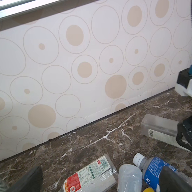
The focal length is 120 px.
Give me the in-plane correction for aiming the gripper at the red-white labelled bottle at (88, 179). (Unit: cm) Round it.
Needs 3cm to the left and 18cm down to point at the red-white labelled bottle at (88, 179).
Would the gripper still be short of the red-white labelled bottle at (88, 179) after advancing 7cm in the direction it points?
Yes
